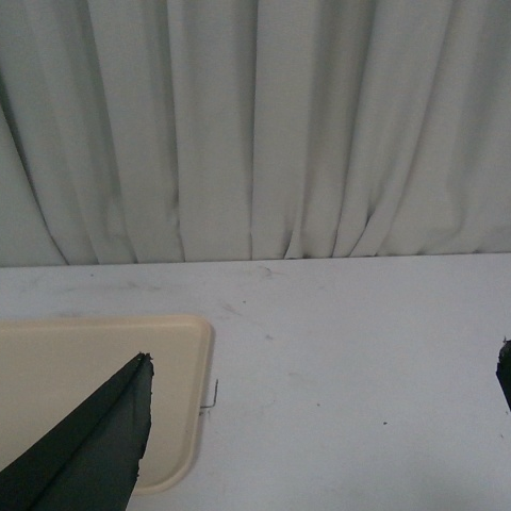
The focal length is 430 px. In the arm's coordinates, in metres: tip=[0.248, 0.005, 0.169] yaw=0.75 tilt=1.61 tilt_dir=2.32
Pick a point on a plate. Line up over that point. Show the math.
Plate: at (60, 393)
Going straight down, the gripper lands: below the image
Error right in the image ≈ -0.231 m
Error up in the image ≈ 0.239 m
Image right, in the arm's axes = (cos(yaw), sin(yaw)) = (cos(0.75), sin(0.75)) = (0.732, 0.682)
Image up, in the arm's axes = (-sin(yaw), cos(yaw)) = (-0.682, 0.732)
Move = error right × image right + error up × image up = -0.231 × (0.732, 0.682) + 0.239 × (-0.682, 0.732) = (-0.332, 0.017) m
Goal = tip + move = (0.248, 0.005) + (-0.332, 0.017) = (-0.084, 0.022) m
Length of the move = √((-0.332)² + 0.017²) = 0.332 m
Already lined up (within 0.02 m)? 0.332 ≥ 0.02, so no
